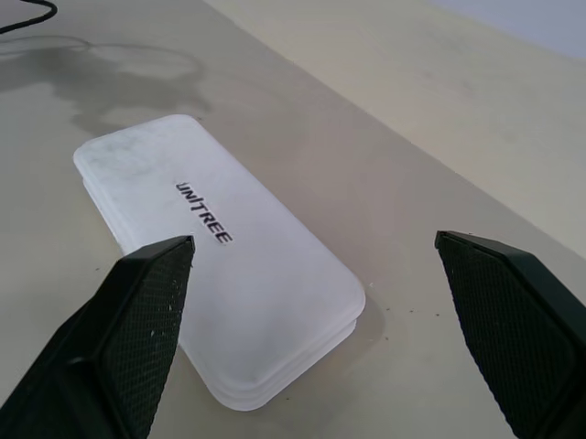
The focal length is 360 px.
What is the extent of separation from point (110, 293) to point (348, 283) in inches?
4.79

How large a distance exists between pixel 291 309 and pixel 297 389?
0.038 metres

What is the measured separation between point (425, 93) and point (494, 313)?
33.3 centimetres

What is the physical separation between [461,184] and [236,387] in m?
0.220

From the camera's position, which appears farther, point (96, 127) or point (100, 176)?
point (96, 127)

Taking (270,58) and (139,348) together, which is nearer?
(139,348)

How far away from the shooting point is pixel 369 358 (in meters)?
0.174

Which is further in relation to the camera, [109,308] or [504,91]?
[504,91]

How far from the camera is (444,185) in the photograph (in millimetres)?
270

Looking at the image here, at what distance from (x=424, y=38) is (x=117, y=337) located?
50.5 centimetres

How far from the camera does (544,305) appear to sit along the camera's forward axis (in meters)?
0.062

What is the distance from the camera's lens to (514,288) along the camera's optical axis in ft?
0.227

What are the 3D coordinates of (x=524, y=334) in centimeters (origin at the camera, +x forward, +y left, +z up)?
(6.6, -4.4, -2.1)

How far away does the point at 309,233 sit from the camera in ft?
0.617

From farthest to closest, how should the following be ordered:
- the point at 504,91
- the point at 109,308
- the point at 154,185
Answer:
the point at 504,91, the point at 154,185, the point at 109,308

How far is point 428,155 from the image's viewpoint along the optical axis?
292mm

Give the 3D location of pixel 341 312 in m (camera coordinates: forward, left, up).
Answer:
(0.162, -0.023, -0.042)

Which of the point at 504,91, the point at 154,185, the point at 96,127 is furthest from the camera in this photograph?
the point at 504,91

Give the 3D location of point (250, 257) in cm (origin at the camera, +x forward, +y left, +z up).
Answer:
(17.5, 1.8, -1.9)

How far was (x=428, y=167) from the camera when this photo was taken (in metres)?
0.282

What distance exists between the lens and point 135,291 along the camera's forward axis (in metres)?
0.067

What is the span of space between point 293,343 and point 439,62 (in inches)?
15.33

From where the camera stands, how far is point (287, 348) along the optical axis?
148 millimetres
